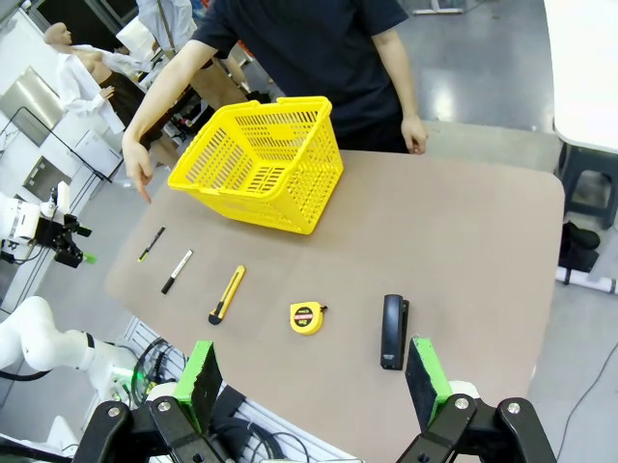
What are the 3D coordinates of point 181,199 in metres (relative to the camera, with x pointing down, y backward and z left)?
(-0.132, -1.058, 0.407)

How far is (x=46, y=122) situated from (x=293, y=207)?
363.3cm

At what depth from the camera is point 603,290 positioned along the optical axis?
1.10 metres

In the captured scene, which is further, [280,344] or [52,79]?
[52,79]

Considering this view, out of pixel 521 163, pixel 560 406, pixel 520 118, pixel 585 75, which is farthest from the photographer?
pixel 520 118

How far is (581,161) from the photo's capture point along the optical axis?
1048mm

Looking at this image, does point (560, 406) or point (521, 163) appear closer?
point (560, 406)

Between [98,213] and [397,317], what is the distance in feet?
11.71

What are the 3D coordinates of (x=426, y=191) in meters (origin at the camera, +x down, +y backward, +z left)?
(-0.098, -0.670, -0.232)

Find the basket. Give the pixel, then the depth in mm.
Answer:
(252, 165), 930 mm

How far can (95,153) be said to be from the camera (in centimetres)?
317.2

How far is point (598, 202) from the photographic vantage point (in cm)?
124.4

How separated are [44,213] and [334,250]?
598mm

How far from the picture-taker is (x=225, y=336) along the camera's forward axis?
0.71m

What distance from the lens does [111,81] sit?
6.003 feet

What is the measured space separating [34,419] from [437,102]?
412.8 centimetres

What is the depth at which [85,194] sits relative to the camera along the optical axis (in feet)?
11.10

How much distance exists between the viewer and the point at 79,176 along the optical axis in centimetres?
326.6
